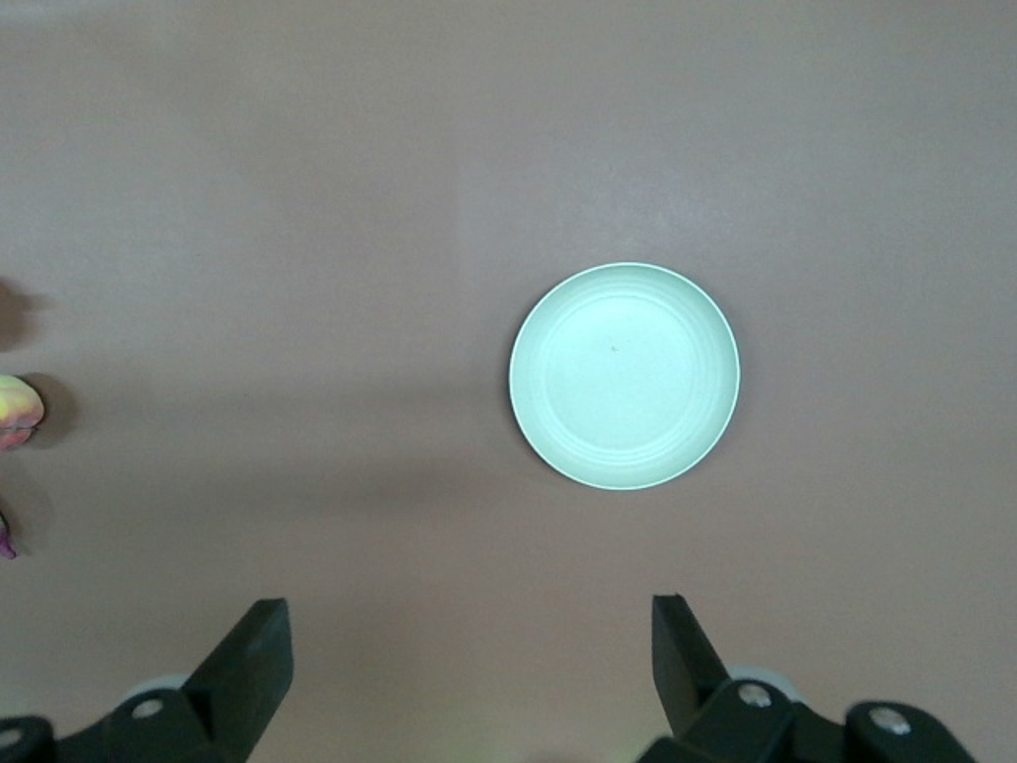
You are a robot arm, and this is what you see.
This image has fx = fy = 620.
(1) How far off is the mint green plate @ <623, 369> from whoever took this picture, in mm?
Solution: The camera is 612 millimeters from the mint green plate @ <623, 369>.
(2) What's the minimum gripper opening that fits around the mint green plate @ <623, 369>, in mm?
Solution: About 222 millimeters across.
